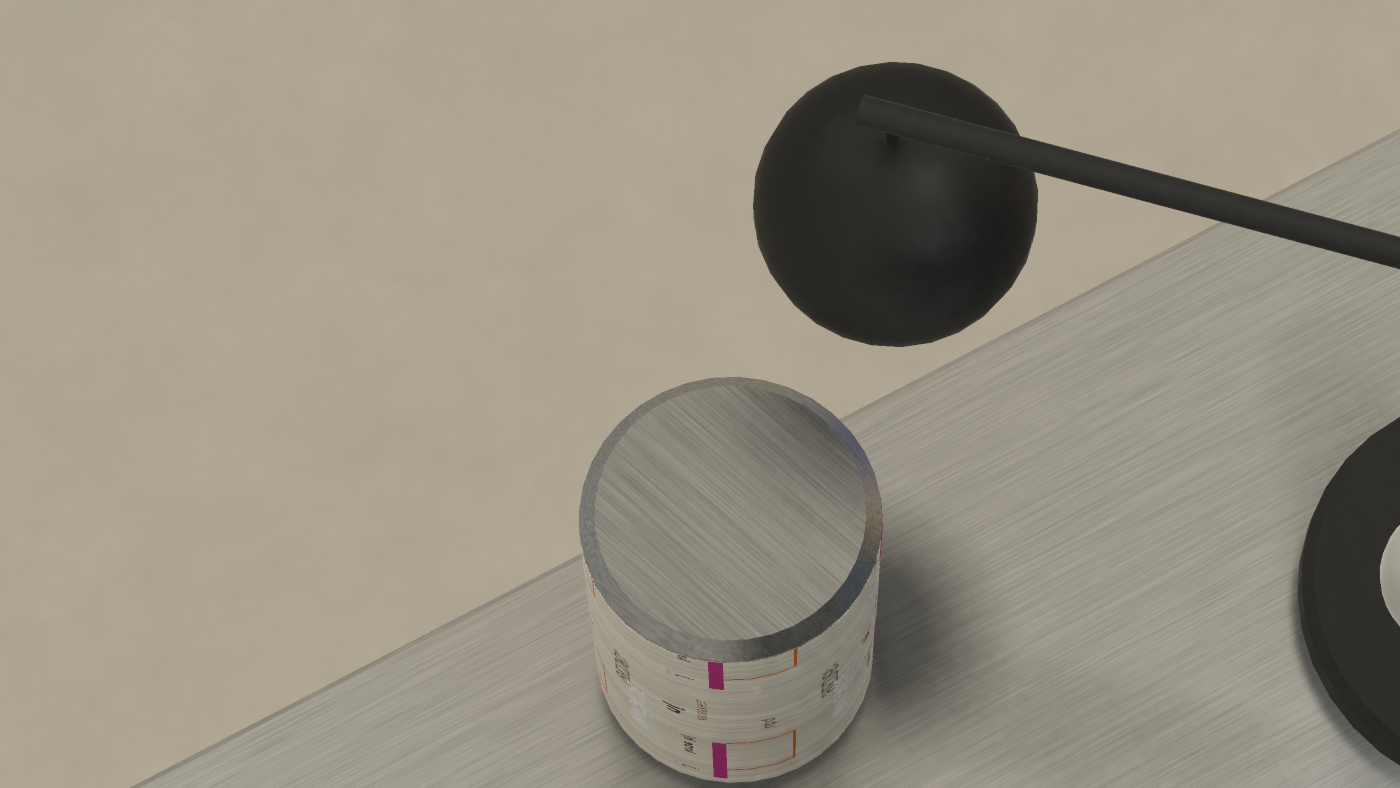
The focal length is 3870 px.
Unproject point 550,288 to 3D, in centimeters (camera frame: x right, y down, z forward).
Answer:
(-7.2, -5.1, 187.3)

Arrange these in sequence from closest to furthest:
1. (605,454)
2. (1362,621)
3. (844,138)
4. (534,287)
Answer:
(844,138), (605,454), (1362,621), (534,287)

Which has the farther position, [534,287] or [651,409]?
[534,287]

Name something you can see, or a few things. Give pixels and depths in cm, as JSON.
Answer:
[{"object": "can", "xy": [732, 576], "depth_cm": 93.3}]

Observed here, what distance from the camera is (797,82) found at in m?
1.91

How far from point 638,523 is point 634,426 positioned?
25 mm

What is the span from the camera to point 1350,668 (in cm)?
102.2

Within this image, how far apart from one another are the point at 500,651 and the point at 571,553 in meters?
0.78

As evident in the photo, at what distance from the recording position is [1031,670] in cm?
103.8

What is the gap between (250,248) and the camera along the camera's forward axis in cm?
188.4

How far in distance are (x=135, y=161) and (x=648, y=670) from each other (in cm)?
100.1

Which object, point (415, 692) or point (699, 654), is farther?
point (415, 692)

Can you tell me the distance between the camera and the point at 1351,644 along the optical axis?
1.02m

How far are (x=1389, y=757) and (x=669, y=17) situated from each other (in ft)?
3.18

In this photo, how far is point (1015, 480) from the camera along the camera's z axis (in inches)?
41.69

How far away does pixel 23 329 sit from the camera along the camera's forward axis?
1870 millimetres

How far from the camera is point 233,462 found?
72.52 inches

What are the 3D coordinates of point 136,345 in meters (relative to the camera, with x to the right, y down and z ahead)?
(-0.271, -0.023, 1.866)
